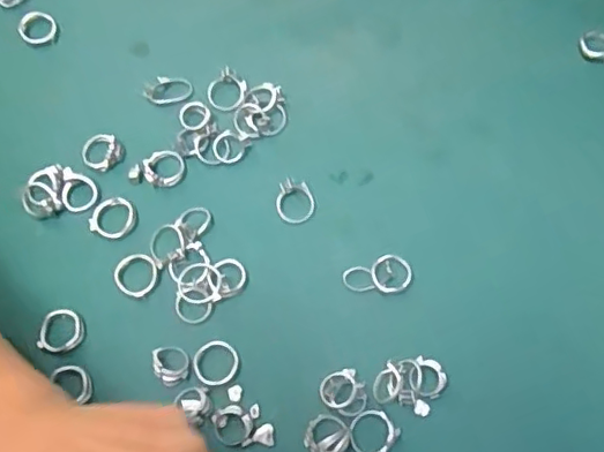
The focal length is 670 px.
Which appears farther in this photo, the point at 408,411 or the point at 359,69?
the point at 359,69

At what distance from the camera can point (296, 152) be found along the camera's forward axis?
0.38 m

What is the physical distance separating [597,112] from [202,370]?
25.4 centimetres

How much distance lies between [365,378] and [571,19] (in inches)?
9.70

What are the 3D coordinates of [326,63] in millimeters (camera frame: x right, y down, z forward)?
(14, -96, 397)

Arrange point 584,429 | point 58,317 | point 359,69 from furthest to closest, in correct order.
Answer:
1. point 359,69
2. point 58,317
3. point 584,429

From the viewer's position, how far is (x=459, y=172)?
1.184 ft

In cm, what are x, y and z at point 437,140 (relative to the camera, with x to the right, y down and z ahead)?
(7.5, -4.8, 37.1)

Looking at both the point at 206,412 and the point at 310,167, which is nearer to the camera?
the point at 206,412

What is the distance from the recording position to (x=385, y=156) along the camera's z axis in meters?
0.37

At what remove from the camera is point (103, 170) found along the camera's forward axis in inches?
15.06

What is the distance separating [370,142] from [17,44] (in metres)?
0.23

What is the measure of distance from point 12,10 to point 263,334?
26.5 centimetres

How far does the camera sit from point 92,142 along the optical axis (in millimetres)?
387

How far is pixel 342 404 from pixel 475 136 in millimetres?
162

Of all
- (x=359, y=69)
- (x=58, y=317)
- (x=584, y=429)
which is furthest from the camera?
(x=359, y=69)

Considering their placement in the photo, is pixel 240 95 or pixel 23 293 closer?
pixel 23 293

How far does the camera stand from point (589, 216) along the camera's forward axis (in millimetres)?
343

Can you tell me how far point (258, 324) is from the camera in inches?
13.55

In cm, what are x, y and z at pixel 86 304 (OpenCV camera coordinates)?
(-11.1, 4.1, 35.1)

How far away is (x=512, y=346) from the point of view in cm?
32.6

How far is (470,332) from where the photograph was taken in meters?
0.33

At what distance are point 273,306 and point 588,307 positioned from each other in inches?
6.23
